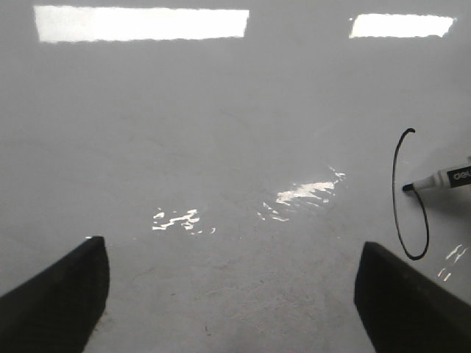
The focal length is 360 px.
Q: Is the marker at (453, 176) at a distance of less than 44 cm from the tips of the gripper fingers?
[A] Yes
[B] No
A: A
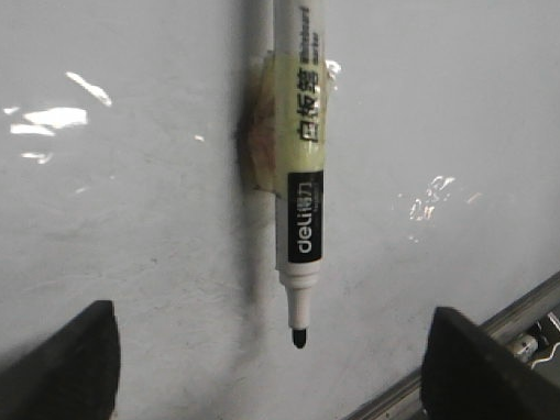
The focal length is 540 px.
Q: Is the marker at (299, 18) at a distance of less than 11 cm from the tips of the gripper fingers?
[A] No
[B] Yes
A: B
